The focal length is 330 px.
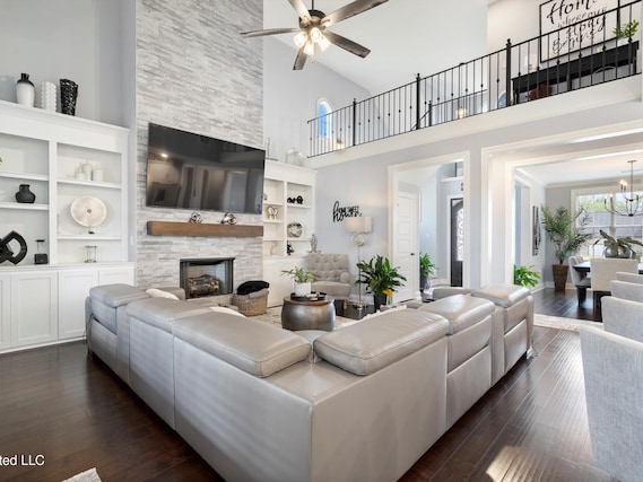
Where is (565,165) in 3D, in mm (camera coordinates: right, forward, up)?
(5061, 7131, 1577)

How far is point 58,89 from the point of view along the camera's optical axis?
4.24m

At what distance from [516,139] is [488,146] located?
14.5 inches

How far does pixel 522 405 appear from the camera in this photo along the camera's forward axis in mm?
2487

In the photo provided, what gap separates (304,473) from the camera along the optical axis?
3.80 feet

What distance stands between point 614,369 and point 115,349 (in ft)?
10.3

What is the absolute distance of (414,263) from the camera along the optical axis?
7.04 m

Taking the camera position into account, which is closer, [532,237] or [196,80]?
[196,80]

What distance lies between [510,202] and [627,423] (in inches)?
217

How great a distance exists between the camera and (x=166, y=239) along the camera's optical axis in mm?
4769

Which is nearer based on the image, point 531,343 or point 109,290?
point 109,290

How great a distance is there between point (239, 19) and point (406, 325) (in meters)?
5.99

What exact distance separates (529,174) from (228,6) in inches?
278

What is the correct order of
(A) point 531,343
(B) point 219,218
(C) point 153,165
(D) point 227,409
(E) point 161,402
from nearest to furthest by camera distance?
(D) point 227,409 → (E) point 161,402 → (A) point 531,343 → (C) point 153,165 → (B) point 219,218

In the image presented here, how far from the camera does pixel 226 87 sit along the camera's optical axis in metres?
5.47

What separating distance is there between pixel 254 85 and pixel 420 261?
17.6 feet

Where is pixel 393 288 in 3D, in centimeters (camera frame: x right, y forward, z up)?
(137, 645, -91)

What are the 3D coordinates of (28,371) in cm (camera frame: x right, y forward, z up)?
(-273, 298, -122)

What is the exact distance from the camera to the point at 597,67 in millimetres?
4926

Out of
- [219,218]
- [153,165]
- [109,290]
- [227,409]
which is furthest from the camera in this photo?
[219,218]

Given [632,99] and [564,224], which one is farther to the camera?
[564,224]

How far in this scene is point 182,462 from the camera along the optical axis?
1.75 meters

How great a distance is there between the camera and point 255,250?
5951 millimetres
